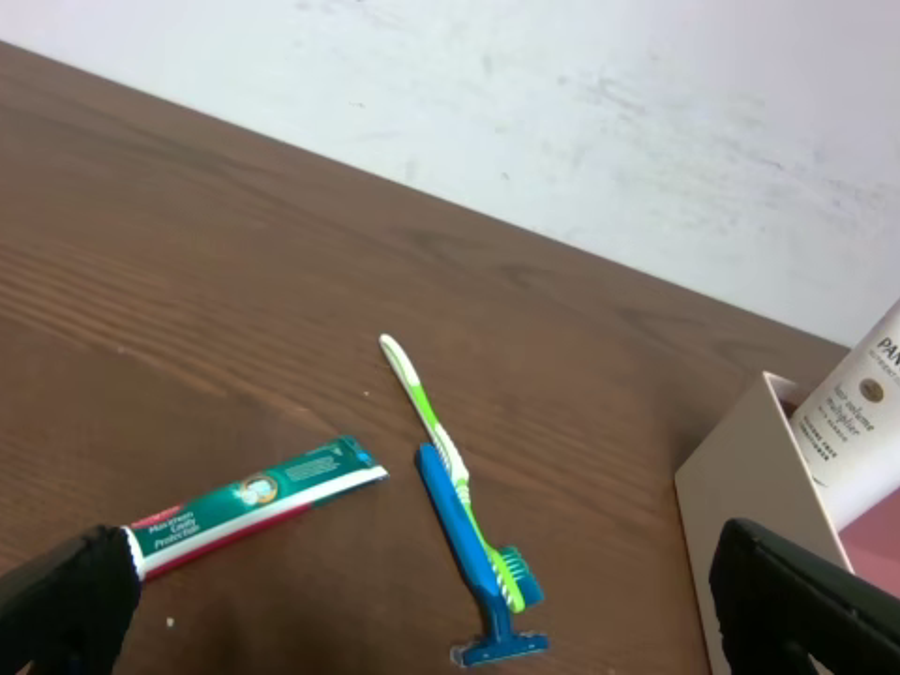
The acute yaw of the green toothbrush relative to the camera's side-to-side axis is 42°.
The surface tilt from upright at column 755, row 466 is 0°.
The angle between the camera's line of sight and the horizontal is 34°.
